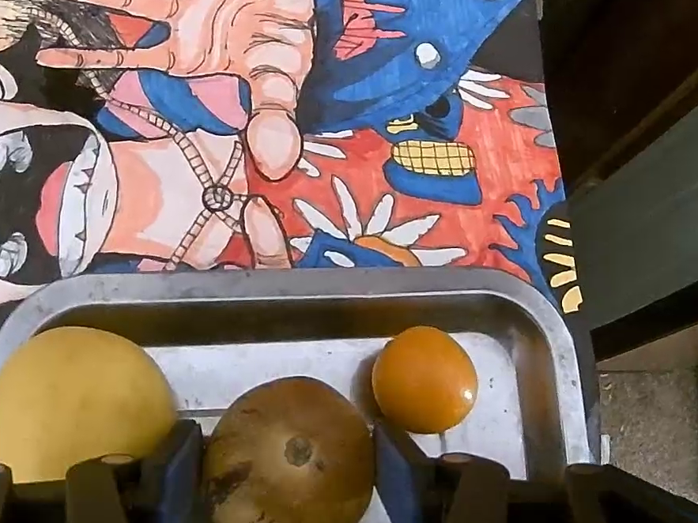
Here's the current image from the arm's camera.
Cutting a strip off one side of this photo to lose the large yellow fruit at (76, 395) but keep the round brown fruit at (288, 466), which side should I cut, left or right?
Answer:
Left
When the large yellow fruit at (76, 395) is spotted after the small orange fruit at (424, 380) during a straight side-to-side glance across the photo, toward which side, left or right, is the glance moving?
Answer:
Left
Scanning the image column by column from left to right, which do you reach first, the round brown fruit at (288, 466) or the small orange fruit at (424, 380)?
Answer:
The round brown fruit
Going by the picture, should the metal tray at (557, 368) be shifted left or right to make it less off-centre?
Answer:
Left
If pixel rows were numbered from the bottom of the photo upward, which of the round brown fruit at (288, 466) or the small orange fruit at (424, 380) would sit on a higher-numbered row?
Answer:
The small orange fruit
